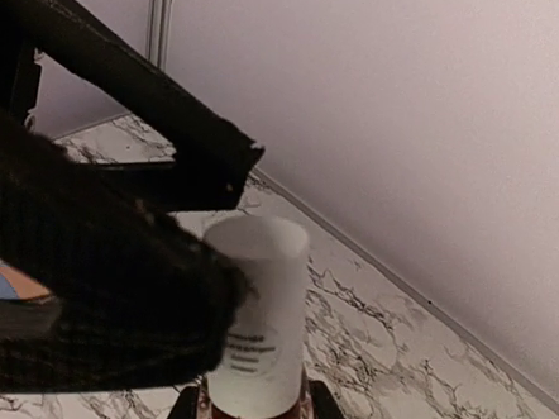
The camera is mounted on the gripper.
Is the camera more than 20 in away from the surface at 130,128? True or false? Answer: True
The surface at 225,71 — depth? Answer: 28 in
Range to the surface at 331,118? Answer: 24 in
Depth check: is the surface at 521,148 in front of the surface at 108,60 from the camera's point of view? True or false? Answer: False
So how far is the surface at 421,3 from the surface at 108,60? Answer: 19 in
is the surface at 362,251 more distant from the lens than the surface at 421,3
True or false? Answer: True
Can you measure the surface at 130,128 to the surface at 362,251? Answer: 17 in
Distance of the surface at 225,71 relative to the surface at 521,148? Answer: 19 in
